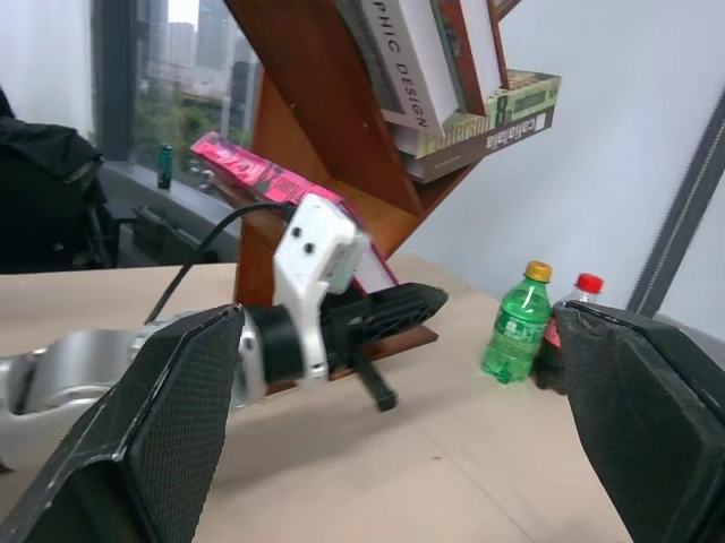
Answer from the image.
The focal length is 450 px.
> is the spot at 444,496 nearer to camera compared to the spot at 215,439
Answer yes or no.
No.
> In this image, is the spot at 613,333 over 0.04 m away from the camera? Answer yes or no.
Yes.
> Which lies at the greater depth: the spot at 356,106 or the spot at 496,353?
The spot at 496,353.
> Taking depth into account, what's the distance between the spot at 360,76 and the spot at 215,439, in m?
Roughly 0.359 m.
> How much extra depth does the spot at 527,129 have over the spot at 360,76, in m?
Roughly 0.131 m.
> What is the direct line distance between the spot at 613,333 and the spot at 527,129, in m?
Roughly 0.491 m.
